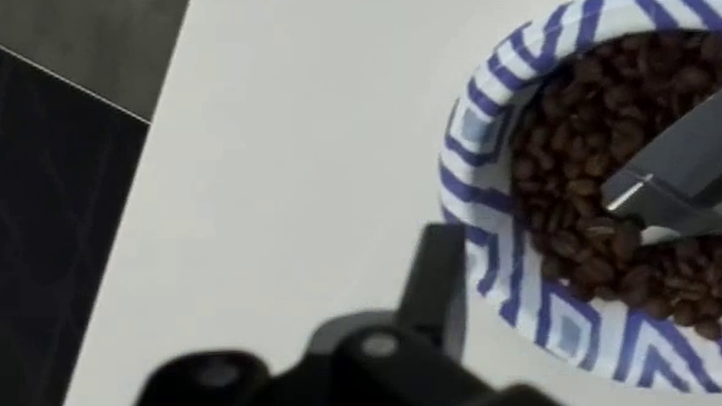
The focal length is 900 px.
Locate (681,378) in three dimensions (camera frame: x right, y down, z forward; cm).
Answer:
(10.7, 6.0, 29.1)

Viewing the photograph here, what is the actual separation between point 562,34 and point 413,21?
0.069 meters

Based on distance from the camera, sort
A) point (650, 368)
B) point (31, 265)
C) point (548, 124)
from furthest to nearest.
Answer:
1. point (31, 265)
2. point (650, 368)
3. point (548, 124)

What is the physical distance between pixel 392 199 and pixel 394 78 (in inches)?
2.08

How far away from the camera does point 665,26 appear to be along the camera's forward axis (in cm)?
21.8

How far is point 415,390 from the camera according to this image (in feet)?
0.350

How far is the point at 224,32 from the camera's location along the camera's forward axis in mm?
315

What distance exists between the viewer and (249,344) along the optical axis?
41.5 cm

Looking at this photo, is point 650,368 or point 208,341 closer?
point 650,368

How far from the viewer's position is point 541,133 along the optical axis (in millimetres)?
269

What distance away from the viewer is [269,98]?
12.85 inches

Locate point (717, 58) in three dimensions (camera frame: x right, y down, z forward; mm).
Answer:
(100, -41, 238)

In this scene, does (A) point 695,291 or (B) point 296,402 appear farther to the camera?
(A) point 695,291

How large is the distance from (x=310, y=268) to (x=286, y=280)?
15 mm

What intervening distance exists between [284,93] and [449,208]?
0.261ft

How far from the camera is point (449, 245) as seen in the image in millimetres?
146

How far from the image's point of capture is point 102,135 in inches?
60.59

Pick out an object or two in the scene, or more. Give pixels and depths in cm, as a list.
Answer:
- bowl (608, 347): 29.8 cm
- beans (695, 285): 28.6 cm
